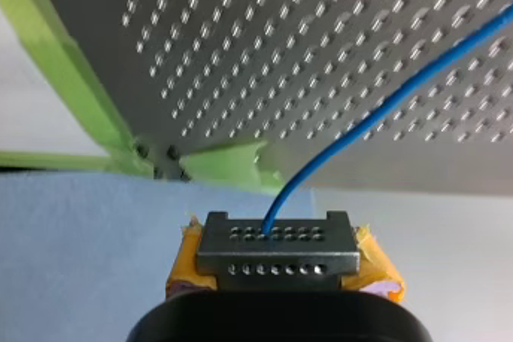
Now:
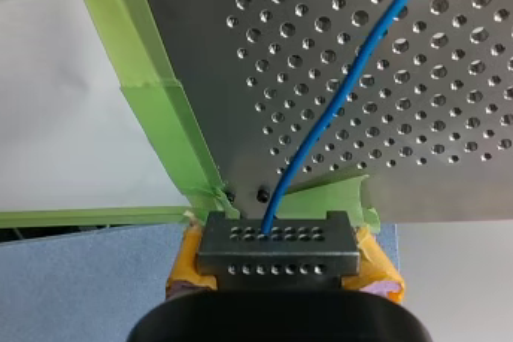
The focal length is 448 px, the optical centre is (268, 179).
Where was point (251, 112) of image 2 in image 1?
[146, 76]
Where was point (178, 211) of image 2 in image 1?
[99, 162]
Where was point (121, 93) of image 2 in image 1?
[22, 47]
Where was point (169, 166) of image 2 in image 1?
[81, 120]
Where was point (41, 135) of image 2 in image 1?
out of view
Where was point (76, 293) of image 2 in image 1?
[14, 231]
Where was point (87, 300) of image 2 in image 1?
[24, 239]
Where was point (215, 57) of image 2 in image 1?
[102, 20]
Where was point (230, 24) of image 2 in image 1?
out of view
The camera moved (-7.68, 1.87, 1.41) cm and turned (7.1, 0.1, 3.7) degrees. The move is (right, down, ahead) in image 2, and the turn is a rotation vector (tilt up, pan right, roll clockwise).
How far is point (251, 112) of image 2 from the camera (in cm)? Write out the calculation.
Match in image 1: (146, 76)
Lens distortion: small
With the camera's turn undone = (146, 76) rotated by (-7.1, -0.1, -3.7) degrees = (143, 141)
Shift in x = 143 − 251 = -108 px
Pixels from centre = 143 − 268 = -125 px
Depth = (focal length × move right − pixels from centre × move ahead) / shift = (448 × (-7.68) − (-125) × 1.41) / (-108) = (-3440.64 − (-176.25)) / (-108) = -3264.39 / (-108) = 30.2 cm
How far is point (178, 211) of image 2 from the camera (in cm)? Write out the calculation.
Match in image 1: (99, 162)
Lens distortion: small
With the camera's turn undone = (99, 162) rotated by (-7.1, -0.1, -3.7) degrees = (98, 229)
Shift in x = 98 − 178 = -80 px
Pixels from centre = 98 − 268 = -170 px
Depth = (focal length × move right − pixels from centre × move ahead) / shift = (448 × (-7.68) − (-170) × 1.41) / (-80) = (-3440.64 − (-239.7)) / (-80) = -3200.94 / (-80) = 40.0 cm
